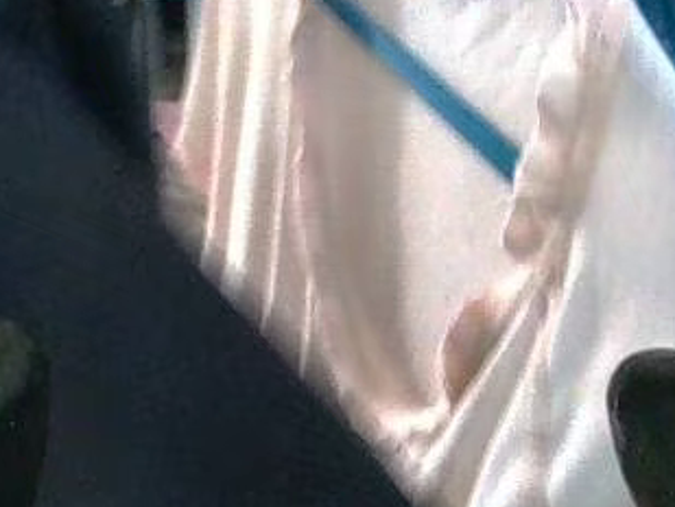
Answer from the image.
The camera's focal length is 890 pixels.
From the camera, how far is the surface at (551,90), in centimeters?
26.5
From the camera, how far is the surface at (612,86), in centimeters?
25.8
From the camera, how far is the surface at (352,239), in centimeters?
40.0
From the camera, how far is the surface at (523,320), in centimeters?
30.2
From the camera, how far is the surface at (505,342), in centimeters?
30.9
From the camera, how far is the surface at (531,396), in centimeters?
29.5
